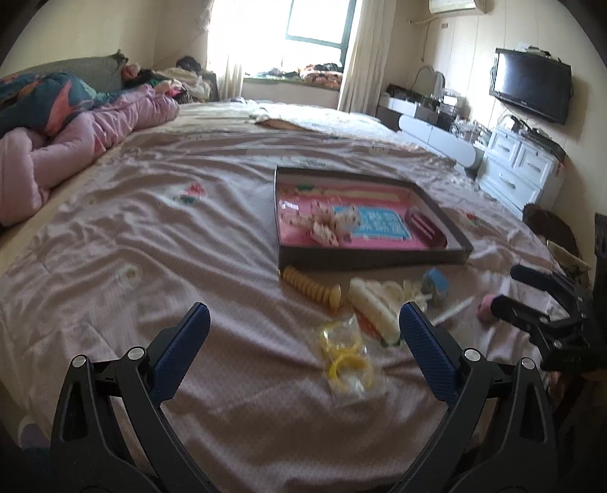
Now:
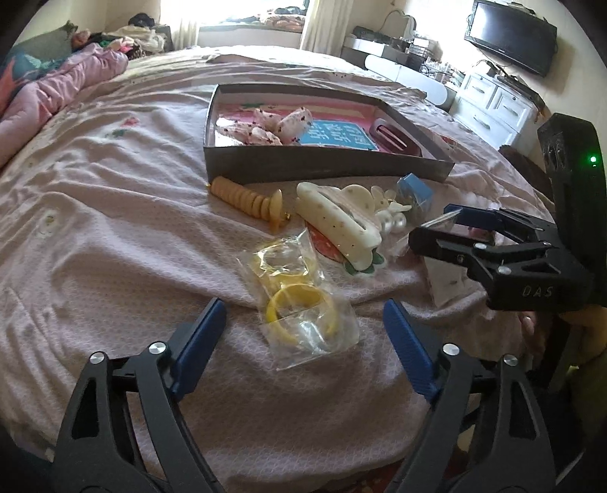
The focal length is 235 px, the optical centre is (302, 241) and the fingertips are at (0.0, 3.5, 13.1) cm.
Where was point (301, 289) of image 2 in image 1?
[352, 358]
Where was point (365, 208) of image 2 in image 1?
[397, 300]
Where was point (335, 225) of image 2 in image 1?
[376, 313]
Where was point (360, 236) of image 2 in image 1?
[393, 323]
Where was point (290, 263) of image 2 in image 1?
[346, 340]
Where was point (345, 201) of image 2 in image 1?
[384, 294]
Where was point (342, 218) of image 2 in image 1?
[381, 309]
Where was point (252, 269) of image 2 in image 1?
[320, 344]
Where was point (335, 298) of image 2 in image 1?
[373, 364]
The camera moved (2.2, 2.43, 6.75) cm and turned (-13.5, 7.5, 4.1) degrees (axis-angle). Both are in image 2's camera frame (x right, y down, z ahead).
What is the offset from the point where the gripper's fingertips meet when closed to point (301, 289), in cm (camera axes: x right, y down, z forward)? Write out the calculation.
Same point in image 1: (352, 358)
Lens distortion: too large to triangulate
Depth ≈ 12.0 cm
Right of the camera = (x - centre x) × depth / focal length = (301 - 302) × 12.0 / 235 = -0.1 cm
Down from the camera = (y - centre y) × depth / focal length = (289 - 241) × 12.0 / 235 = 2.5 cm
Offset = (right, down, depth) - fingertips = (-0.1, 2.5, 12.0) - (0.0, 3.5, 13.1) = (-0.1, -1.0, -1.1) cm
Would closing now pinch that exact spot? maybe
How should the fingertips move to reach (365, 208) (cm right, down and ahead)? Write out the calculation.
Same point in image 1: (397, 300)
Lens distortion: too large to triangulate
Depth ≈ 16.8 cm
Right of the camera ≈ 4.6 cm
Down from the camera ≈ -2.5 cm
Offset = (right, down, depth) - fingertips = (4.6, -2.5, 16.8) - (0.0, 3.5, 13.1) = (4.6, -6.0, 3.7) cm
Would closing now pinch that exact spot? no
